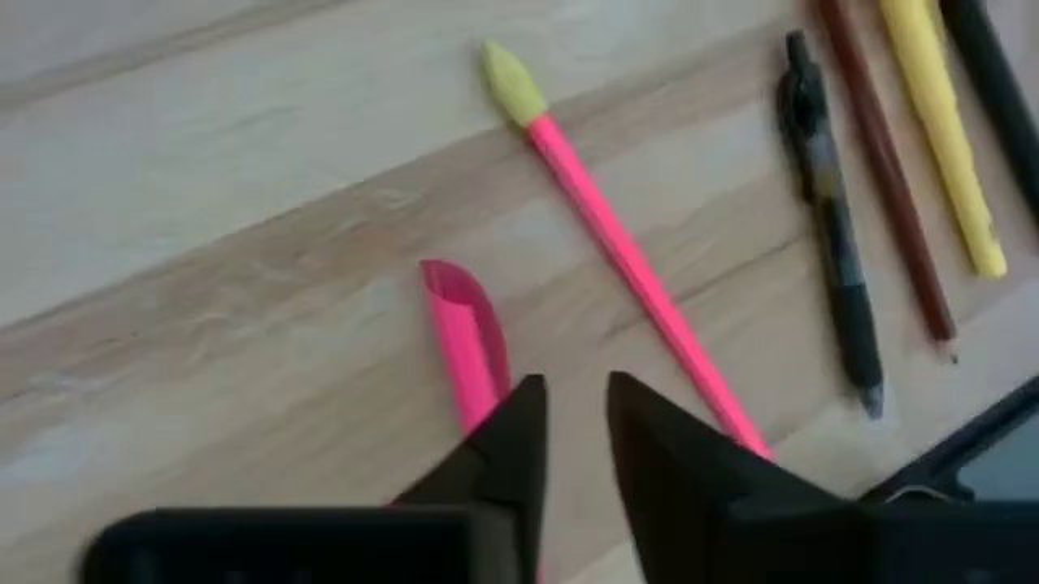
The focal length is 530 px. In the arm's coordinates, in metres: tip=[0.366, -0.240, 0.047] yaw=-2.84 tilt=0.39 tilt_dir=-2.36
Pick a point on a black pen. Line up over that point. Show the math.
Black pen: pixel (802, 94)
Spot straight below the gripper: (501, 336)
Error right in the image ≈ 0.104 m
Error up in the image ≈ 0.074 m
Image right, in the arm's axes = (cos(yaw), sin(yaw)) = (cos(-2.84), sin(-2.84)) = (-0.955, -0.297)
Image up, in the arm's axes = (-sin(yaw), cos(yaw)) = (0.297, -0.955)
Move = error right × image right + error up × image up = 0.104 × (-0.955, -0.297) + 0.074 × (0.297, -0.955) = (-0.077, -0.102) m
Target = tip + move = (0.366, -0.240) + (-0.077, -0.102) = (0.289, -0.342) m
Length of the move = √((-0.077)² + (-0.102)²) = 0.128 m
Lined up to begin with (within 0.02 m)? 0.128 ≥ 0.02, so no
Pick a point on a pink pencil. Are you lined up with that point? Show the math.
Pink pencil: pixel (513, 88)
Spot straight below the gripper: (501, 336)
Error right in the image ≈ 0.005 m
Error up in the image ≈ 0.070 m
Image right, in the arm's axes = (cos(yaw), sin(yaw)) = (cos(-2.84), sin(-2.84)) = (-0.955, -0.297)
Image up, in the arm's axes = (-sin(yaw), cos(yaw)) = (0.297, -0.955)
Move = error right × image right + error up × image up = 0.005 × (-0.955, -0.297) + 0.070 × (0.297, -0.955) = (0.016, -0.068) m
Target = tip + move = (0.366, -0.240) + (0.016, -0.068) = (0.382, -0.308) m
Length of the move = √(0.016² + (-0.068)²) = 0.070 m
Lined up (within 0.02 m)? 0.070 ≥ 0.02, so no
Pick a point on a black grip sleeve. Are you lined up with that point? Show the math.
Black grip sleeve: pixel (849, 299)
Spot straight below the gripper: (501, 336)
Error right in the image ≈ 0.128 m
Error up in the image ≈ 0.004 m
Image right, in the arm's axes = (cos(yaw), sin(yaw)) = (cos(-2.84), sin(-2.84)) = (-0.955, -0.297)
Image up, in the arm's axes = (-sin(yaw), cos(yaw)) = (0.297, -0.955)
Move = error right × image right + error up × image up = 0.128 × (-0.955, -0.297) + 0.004 × (0.297, -0.955) = (-0.121, -0.042) m
Target = tip + move = (0.366, -0.240) + (-0.121, -0.042) = (0.245, -0.282) m
Length of the move = √((-0.121)² + (-0.042)²) = 0.128 m
Lined up (within 0.02 m)? 0.128 ≥ 0.02, so no
